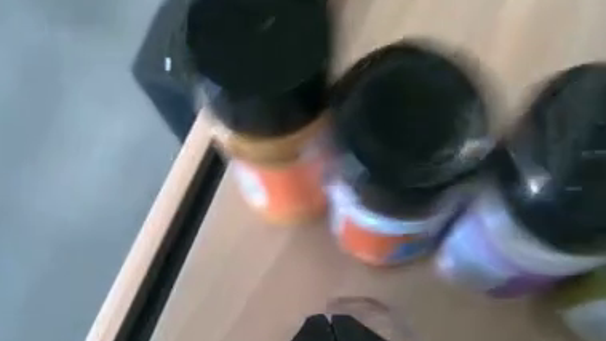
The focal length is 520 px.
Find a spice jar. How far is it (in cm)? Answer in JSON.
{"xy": [408, 109], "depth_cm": 13.1}
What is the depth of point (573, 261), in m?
0.139
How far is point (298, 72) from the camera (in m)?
0.132
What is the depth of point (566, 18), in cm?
29.3
